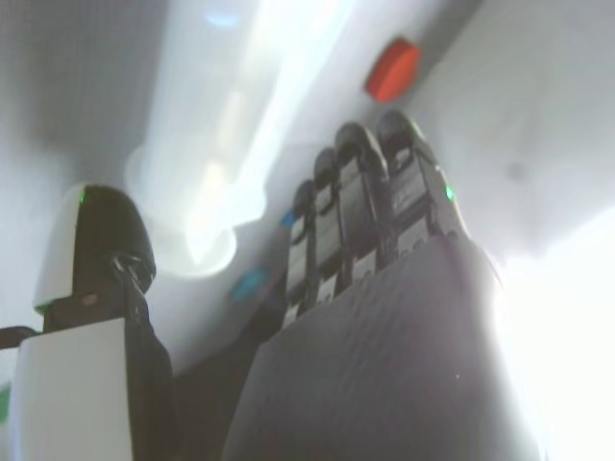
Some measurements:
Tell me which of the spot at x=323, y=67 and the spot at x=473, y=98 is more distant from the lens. Comparing the spot at x=473, y=98 and the spot at x=323, y=67, the more distant object is the spot at x=473, y=98.
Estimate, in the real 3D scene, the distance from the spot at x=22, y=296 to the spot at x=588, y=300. Taking depth into account, the spot at x=22, y=296 and the spot at x=588, y=300 are 494 millimeters apart.
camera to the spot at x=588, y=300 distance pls From the lens, the spot at x=588, y=300 is about 310 millimeters away.
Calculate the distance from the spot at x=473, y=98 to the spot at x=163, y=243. The real-world distance between the spot at x=473, y=98 and the spot at x=163, y=243 is approximately 340 millimeters.
